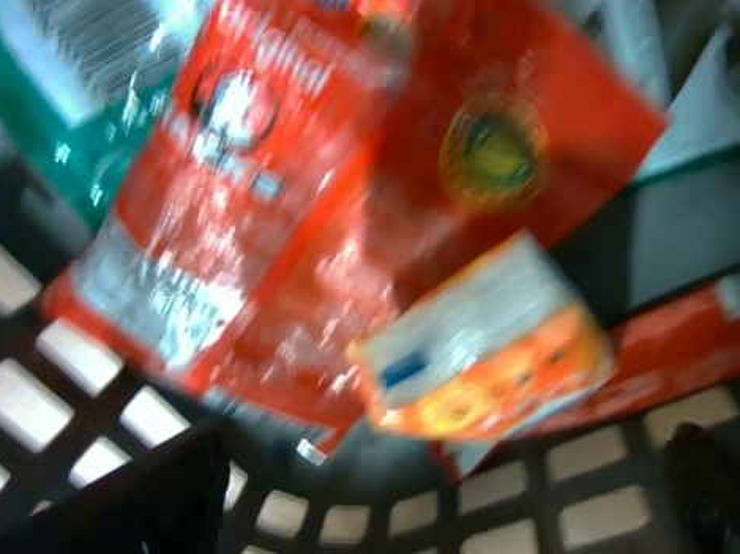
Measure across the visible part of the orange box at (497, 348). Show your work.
Physical span ≈ 5.4 cm
Edges: (373, 428), (578, 297)
Span in the image = sqrt((578 - 373)^2 + (428 - 297)^2) = 243 px
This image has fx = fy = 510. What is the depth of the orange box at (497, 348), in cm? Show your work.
Depth = focal length * physical span / span in the image = 510 * 5.4 / 243 = 11.3 cm
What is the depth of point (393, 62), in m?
0.112
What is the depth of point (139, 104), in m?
0.140
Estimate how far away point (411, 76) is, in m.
0.114
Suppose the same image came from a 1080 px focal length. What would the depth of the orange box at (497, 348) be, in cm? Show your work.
Depth = focal length * physical span / span in the image = 1080 * 5.4 / 243 = 24.0 cm
